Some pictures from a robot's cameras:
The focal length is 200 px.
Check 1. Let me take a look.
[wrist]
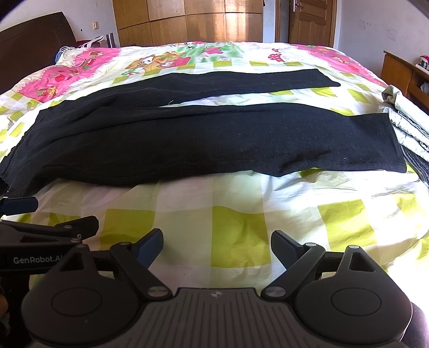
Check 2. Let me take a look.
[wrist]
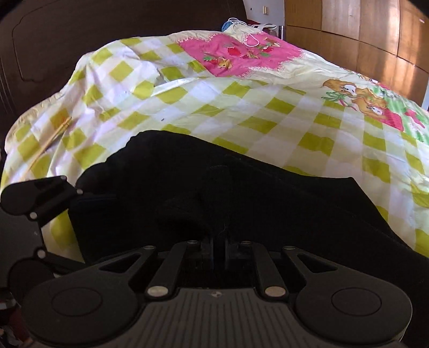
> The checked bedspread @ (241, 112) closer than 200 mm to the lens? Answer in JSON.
{"result": false}
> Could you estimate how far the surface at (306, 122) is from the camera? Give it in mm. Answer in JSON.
{"result_mm": 345}
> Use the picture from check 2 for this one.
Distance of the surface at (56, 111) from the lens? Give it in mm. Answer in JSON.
{"result_mm": 360}
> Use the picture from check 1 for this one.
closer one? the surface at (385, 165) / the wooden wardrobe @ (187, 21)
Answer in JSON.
{"result": "surface at (385, 165)"}
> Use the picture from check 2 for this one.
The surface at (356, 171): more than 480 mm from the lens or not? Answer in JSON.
{"result": false}
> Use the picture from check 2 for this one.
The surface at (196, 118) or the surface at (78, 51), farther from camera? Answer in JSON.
{"result": "surface at (78, 51)"}
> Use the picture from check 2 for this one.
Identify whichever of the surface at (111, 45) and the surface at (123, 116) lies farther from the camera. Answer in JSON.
{"result": "surface at (111, 45)"}
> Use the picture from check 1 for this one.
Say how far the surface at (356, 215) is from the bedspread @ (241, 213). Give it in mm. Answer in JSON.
{"result_mm": 122}
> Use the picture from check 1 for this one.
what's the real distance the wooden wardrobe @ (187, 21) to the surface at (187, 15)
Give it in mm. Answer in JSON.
{"result_mm": 72}
